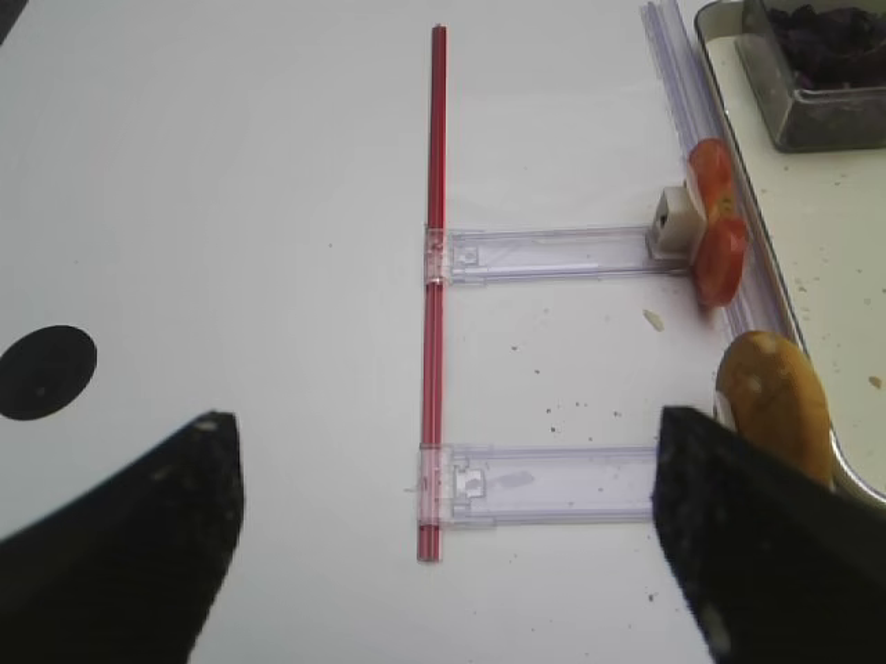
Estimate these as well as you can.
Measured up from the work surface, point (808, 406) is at 0.096m.
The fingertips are 0.212m off the work surface.
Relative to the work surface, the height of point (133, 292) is 0.000m.
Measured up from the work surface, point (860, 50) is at 0.037m.
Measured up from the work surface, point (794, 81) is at 0.041m.
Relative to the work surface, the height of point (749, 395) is 0.063m.
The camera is 0.328m above the work surface.
